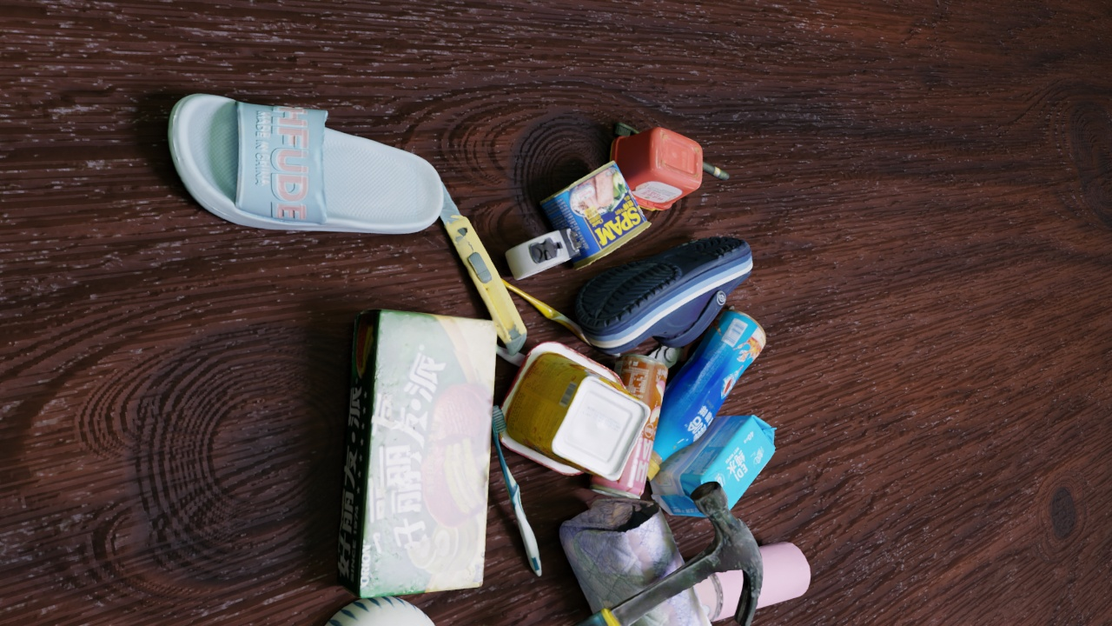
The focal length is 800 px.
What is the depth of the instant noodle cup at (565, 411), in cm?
75.6
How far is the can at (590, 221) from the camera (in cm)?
86.9
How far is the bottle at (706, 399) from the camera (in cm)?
89.9
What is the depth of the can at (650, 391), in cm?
84.1
